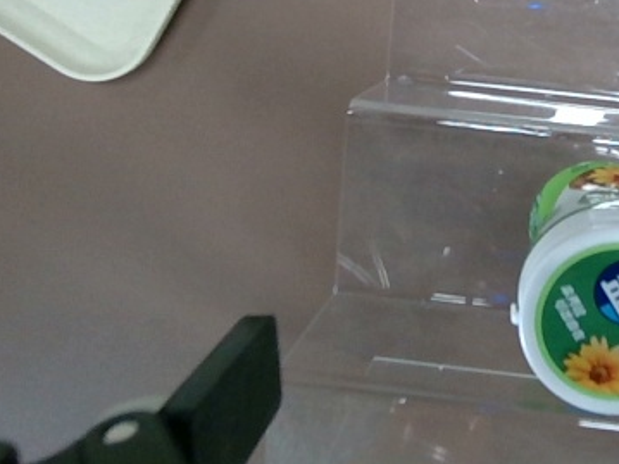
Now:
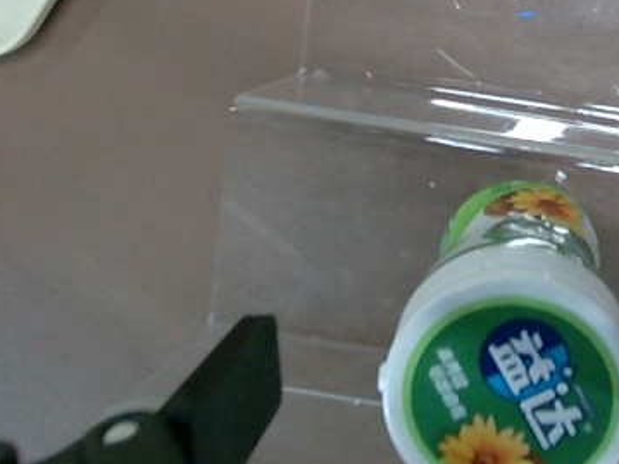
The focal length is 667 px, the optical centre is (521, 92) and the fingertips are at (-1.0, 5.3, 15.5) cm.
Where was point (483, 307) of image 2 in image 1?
[594, 253]
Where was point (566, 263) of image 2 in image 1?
out of view
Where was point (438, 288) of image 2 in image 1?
[552, 244]
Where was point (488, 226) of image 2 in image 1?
[578, 196]
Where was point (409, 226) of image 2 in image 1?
[500, 203]
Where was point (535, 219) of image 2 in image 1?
[614, 190]
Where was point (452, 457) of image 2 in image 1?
[574, 370]
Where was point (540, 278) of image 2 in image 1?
out of view
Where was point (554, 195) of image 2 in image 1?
out of view
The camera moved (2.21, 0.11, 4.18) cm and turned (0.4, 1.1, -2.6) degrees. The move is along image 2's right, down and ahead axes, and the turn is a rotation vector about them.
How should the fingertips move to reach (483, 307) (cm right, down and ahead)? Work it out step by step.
In image 1: (594, 253)
Lens distortion: small
Without the rotation = (594, 253) rotated by (-0.4, -1.1, 2.6) degrees = (574, 260)
Parallax in x = 574 - 483 = 91 px
Pixels from centre = 574 - 521 = 53 px
Depth = (focal length * move right - pixels from centre * move ahead) / parallax = (667 * 2.21 - 53 * 4.18) / 91 = (1474.07 - 221.54) / 91 = 1252.53 / 91 = 13.8 cm
Right of the camera = (x - centre x) * depth / focal length = (483 - 521) * 13.8 / 667 = -0.8 cm
Down from the camera = (y - centre y) * depth / focal length = (307 - 92) * 13.8 / 667 = 4.4 cm
From the fingertips = (right, down, depth) - fingertips = (-0.8, 4.4, 13.8) - (-1.0, 5.3, 15.5) = (0.2, -0.9, -1.7) cm
Would closing now pinch that exact spot? maybe
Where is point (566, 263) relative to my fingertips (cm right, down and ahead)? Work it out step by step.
In image 1: out of view, so can't triangulate
Estimated depth ≈ 14.8 cm
Right of the camera = (x - centre x) * depth / focal length = (566 - 521) * 14.8 / 667 = 1.0 cm
Down from the camera = (y - centre y) * depth / focal length = (263 - 92) * 14.8 / 667 = 3.8 cm
From the fingertips = (right, down, depth) - fingertips = (1.0, 3.8, 14.8) - (-1.0, 5.3, 15.5) = (2.0, -1.5, -0.7) cm
Would closing now pinch that exact spot? maybe
